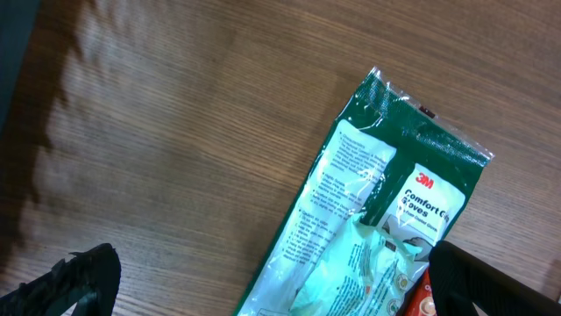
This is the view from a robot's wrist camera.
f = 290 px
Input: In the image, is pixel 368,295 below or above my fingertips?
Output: below
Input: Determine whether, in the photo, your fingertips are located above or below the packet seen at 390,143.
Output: below
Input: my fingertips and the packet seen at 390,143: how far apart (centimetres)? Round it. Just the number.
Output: 17
